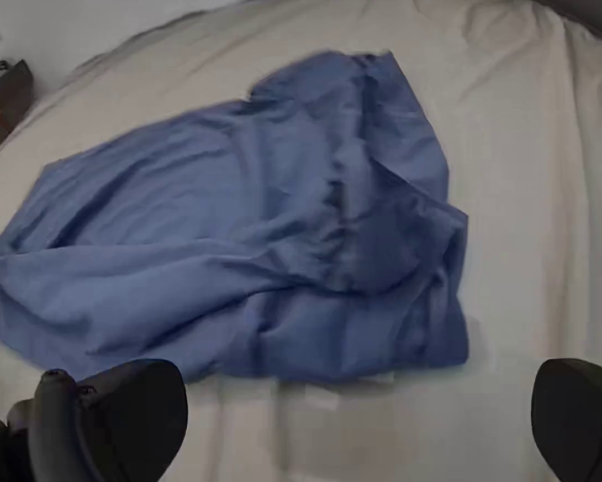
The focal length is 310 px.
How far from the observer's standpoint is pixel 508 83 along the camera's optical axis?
0.296m

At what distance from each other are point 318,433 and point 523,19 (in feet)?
2.544

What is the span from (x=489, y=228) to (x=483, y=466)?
0.522 feet

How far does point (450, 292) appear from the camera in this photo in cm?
16.8

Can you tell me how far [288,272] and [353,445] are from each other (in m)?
0.104

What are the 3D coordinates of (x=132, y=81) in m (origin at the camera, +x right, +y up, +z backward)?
(-0.420, 0.364, -0.631)

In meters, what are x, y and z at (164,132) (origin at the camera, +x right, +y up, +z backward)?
(-0.196, 0.146, -0.403)

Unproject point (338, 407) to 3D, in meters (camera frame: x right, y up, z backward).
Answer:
(0.018, -0.094, -0.162)

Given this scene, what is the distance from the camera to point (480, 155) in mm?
241

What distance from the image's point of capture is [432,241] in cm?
17.7

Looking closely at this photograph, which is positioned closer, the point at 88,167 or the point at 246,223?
the point at 246,223

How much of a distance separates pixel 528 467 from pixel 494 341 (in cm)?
7.9

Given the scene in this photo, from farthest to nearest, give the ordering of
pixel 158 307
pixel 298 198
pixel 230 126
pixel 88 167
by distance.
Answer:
pixel 88 167, pixel 230 126, pixel 298 198, pixel 158 307

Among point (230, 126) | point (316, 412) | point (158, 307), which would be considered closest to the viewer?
point (316, 412)

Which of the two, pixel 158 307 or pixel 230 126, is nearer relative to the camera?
pixel 158 307

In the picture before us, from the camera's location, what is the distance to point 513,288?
0.553 ft

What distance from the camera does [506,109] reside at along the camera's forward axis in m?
0.268

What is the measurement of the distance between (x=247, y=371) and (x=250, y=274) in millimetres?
58

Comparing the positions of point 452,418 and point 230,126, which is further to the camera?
point 230,126

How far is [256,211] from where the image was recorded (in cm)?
26.1

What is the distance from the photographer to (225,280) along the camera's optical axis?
7.63 inches

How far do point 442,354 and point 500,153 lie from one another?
0.639ft

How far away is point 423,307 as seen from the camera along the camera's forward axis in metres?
0.165
